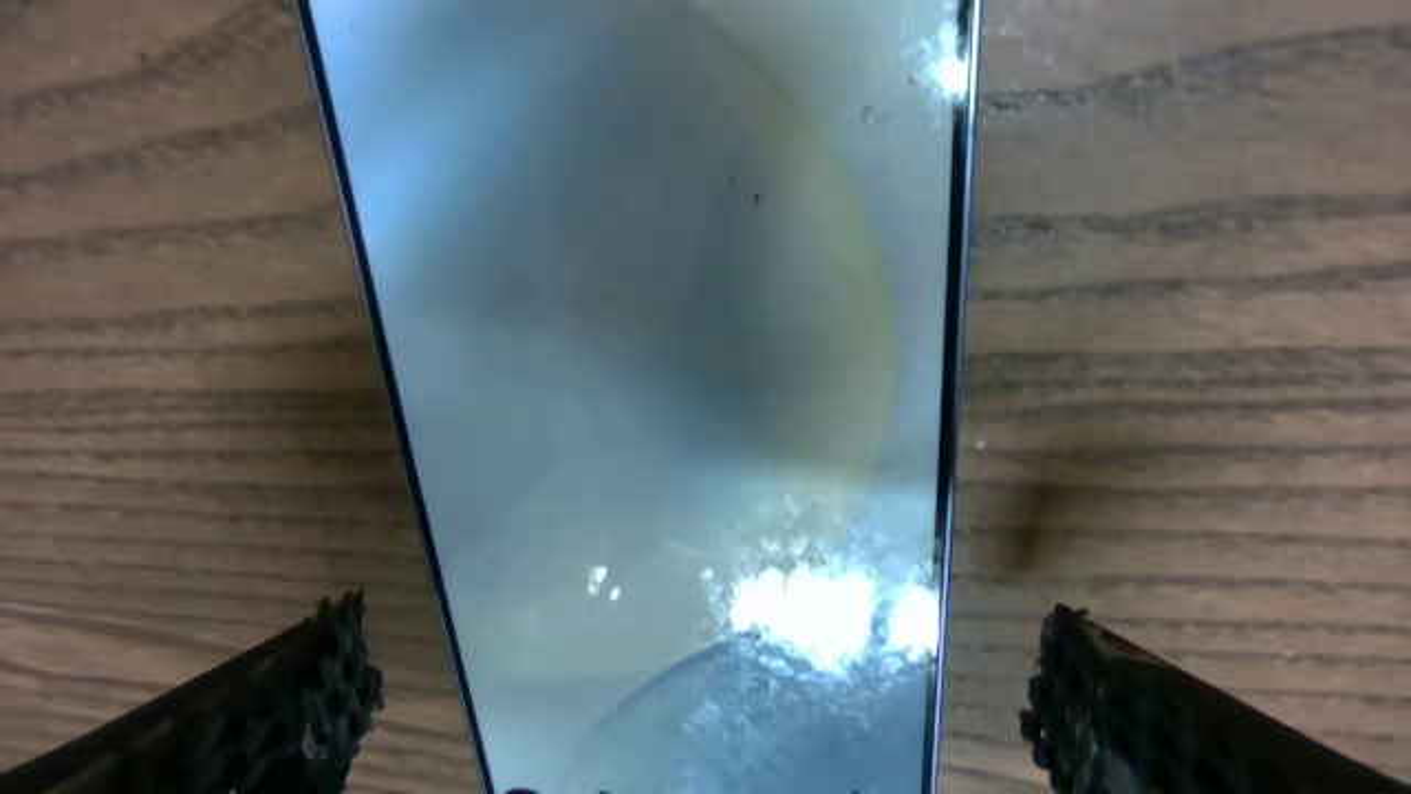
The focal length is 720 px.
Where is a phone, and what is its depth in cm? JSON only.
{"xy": [653, 177], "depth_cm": 8.3}
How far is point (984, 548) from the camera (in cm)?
10.7
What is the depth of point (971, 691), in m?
0.116
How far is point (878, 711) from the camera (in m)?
0.106
